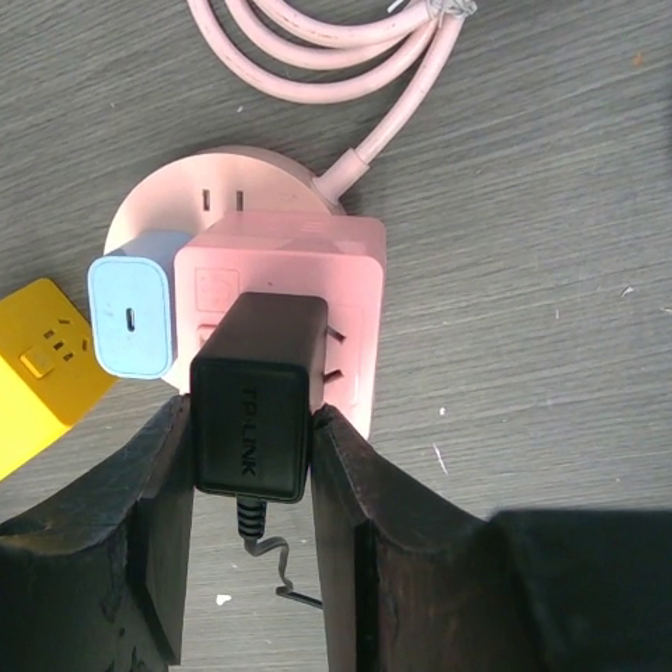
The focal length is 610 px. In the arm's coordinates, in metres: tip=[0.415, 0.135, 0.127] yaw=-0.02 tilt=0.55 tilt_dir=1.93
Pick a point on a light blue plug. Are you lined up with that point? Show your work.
Light blue plug: at (132, 273)
Going straight down, the gripper lands at: (254, 416)
Gap right in the image ≈ -0.051 m
Gap up in the image ≈ 0.021 m
Image right, in the arm's axes = (cos(yaw), sin(yaw)) = (cos(-0.02), sin(-0.02)) = (1.000, -0.020)
Image up, in the arm's axes = (-sin(yaw), cos(yaw)) = (0.020, 1.000)
Move = gap right · image right + gap up · image up = -0.051 · (1.000, -0.020) + 0.021 · (0.020, 1.000) = (-0.051, 0.022) m
Target = tip + move = (0.415, 0.135) + (-0.051, 0.022) = (0.364, 0.157) m
Distance to move = √((-0.051)² + 0.022²) = 0.056 m
Lined up (within 0.02 m)? 0.056 ≥ 0.02, so no
